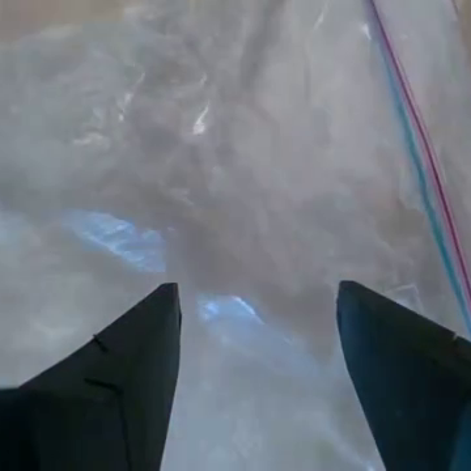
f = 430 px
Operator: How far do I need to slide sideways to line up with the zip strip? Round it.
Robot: Right 4 centimetres.
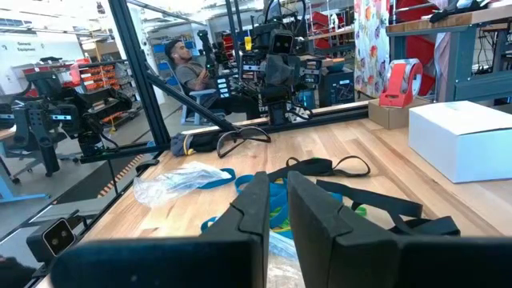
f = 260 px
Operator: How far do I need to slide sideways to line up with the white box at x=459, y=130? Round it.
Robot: Right 28 centimetres.
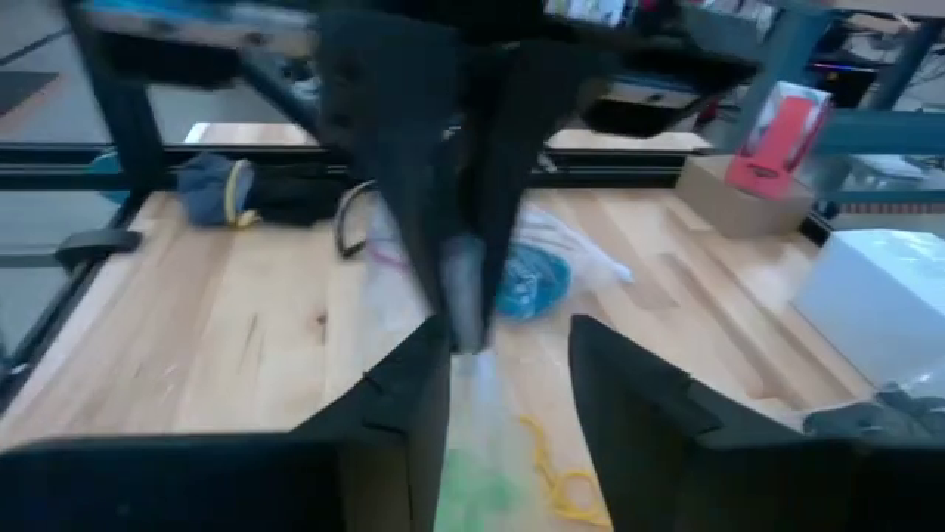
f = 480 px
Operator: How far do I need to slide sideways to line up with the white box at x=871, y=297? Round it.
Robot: Right 30 centimetres.
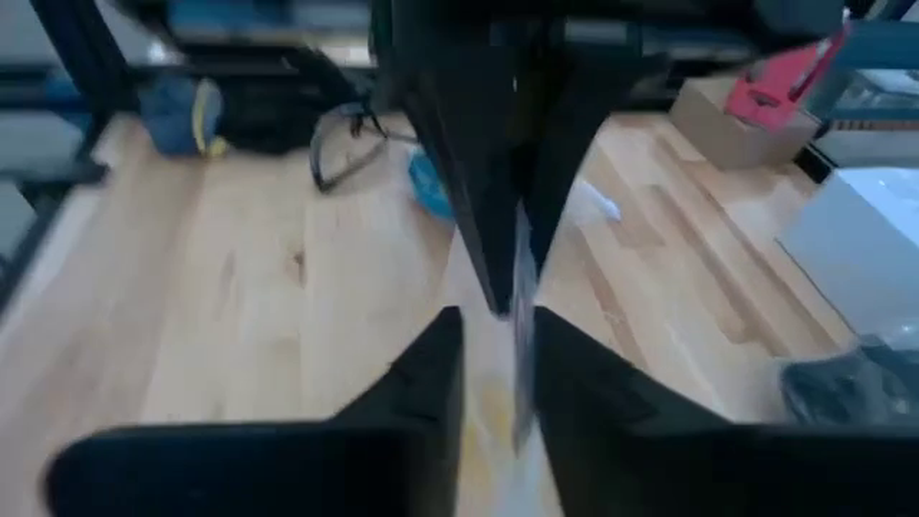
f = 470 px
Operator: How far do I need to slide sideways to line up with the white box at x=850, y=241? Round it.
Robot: Right 30 centimetres.
